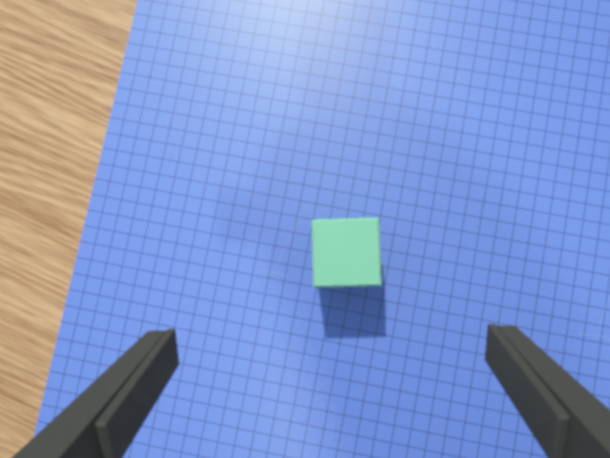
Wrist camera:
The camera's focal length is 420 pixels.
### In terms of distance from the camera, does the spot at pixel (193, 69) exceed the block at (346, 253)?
Yes.

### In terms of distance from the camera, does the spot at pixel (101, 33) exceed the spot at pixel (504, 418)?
Yes.

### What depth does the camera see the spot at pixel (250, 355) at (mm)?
232 mm.

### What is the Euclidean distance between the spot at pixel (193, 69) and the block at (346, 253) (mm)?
143 mm.

